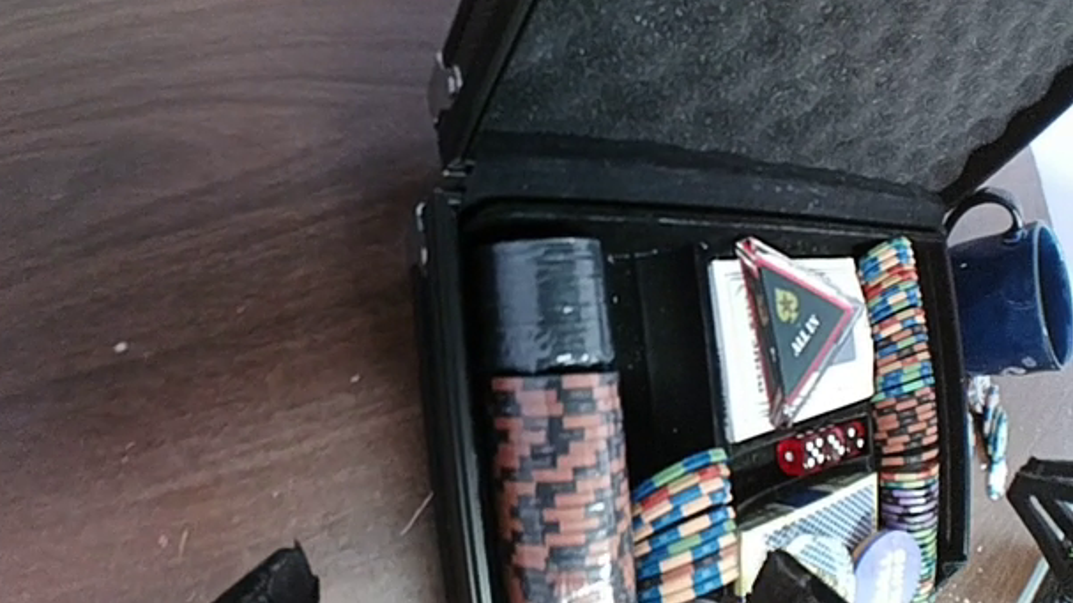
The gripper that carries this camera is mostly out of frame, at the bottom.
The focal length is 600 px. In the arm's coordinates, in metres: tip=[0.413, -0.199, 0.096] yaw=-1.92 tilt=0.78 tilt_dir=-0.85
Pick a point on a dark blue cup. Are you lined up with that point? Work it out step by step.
Dark blue cup: at (1012, 276)
Where the gripper would land if it went straight down: (410, 515)
Gap right in the picture ≈ 0.300 m
Gap up in the picture ≈ 0.093 m
Picture right, in the arm's axes = (cos(yaw), sin(yaw)) = (cos(-1.92), sin(-1.92)) = (-0.342, -0.940)
Picture up, in the arm's axes = (-sin(yaw), cos(yaw)) = (0.940, -0.342)
Move = gap right × picture right + gap up × picture up = 0.300 × (-0.342, -0.940) + 0.093 × (0.940, -0.342) = (-0.015, -0.314) m
New position = tip + move = (0.413, -0.199) + (-0.015, -0.314) = (0.398, -0.513) m
Length of the move = √((-0.015)² + (-0.314)²) = 0.314 m
Lined up (within 0.02 m)? 0.314 ≥ 0.02, so no
